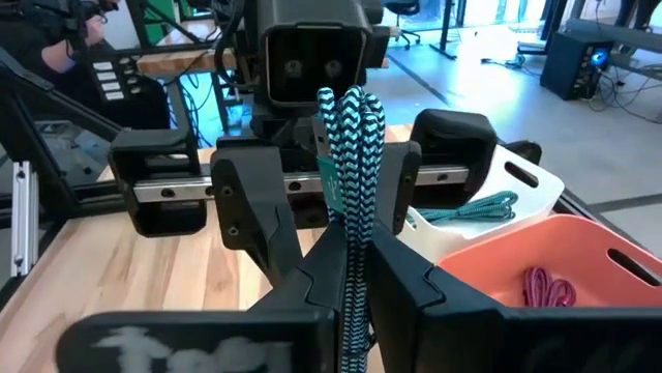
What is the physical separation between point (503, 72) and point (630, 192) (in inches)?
91.59

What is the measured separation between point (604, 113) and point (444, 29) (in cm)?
245.5

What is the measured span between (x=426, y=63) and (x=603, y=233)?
14.032 ft

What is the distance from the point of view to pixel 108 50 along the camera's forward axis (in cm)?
138.7

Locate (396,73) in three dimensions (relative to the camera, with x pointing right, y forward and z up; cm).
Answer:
(78.3, 392.3, 130.5)

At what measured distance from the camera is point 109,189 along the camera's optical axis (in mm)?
546

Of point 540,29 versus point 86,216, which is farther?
point 540,29

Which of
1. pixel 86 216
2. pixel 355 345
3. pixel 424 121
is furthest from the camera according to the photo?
pixel 86 216

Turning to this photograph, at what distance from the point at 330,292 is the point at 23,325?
473mm

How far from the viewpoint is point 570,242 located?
362 mm

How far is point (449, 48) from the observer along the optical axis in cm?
459.2

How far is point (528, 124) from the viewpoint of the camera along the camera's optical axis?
2.668 metres

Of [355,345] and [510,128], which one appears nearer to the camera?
[355,345]

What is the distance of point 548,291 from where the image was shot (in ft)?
1.143

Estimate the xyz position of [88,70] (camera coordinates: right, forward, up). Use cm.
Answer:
(-101.9, 140.6, 48.1)

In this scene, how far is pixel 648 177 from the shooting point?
1.999m

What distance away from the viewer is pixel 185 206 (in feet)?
0.592

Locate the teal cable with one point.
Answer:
[352,155]
